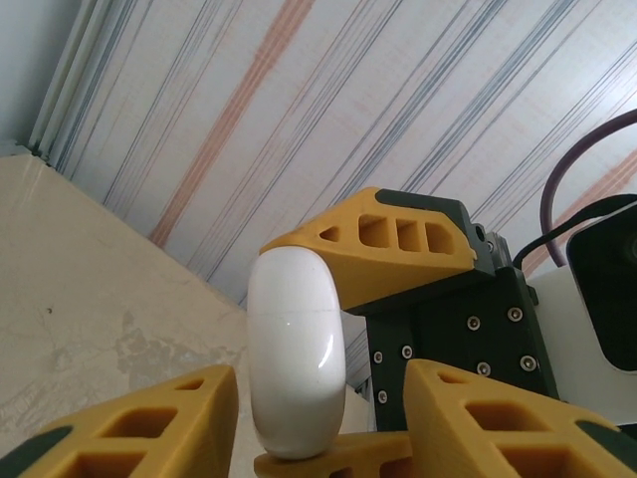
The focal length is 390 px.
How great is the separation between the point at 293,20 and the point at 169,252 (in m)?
0.450

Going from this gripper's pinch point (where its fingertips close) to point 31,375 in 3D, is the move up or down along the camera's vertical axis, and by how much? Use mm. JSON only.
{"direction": "down", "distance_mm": 102}

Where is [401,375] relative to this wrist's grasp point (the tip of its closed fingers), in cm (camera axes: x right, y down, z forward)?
(3.3, 2.0, 5.7)

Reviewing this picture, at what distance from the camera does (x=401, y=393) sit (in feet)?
0.486

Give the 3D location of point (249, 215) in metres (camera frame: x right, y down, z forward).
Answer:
(-0.113, -0.036, 0.675)

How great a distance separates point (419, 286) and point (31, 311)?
0.459 metres

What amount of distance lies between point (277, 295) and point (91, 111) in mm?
730

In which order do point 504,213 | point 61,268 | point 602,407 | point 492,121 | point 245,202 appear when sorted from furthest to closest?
point 245,202
point 504,213
point 492,121
point 61,268
point 602,407

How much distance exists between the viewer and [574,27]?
20.35 inches

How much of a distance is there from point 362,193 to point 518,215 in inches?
22.52

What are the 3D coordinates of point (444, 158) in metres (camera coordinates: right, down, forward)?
(0.200, -0.120, 0.596)

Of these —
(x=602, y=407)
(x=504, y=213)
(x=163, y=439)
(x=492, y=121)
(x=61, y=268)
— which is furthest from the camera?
(x=504, y=213)

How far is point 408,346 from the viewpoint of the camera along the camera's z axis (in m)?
0.152

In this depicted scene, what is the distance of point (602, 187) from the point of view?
0.572m

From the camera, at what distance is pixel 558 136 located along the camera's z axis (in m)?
0.560

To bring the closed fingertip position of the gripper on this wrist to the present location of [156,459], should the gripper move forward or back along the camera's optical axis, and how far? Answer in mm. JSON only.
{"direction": "back", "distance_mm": 35}

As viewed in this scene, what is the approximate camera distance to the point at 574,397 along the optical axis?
11.6cm

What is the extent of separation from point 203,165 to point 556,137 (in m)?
0.553

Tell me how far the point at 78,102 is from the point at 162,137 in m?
0.162

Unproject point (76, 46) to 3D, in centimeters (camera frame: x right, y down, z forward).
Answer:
(-38.4, -30.7, 61.9)

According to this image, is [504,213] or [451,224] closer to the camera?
[451,224]

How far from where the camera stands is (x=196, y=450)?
0.069 meters

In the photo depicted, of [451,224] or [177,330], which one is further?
[177,330]

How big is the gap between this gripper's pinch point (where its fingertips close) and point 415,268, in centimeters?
4.7

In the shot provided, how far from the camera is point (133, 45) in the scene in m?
0.616

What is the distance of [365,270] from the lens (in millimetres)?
118

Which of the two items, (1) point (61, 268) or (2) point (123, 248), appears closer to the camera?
(1) point (61, 268)
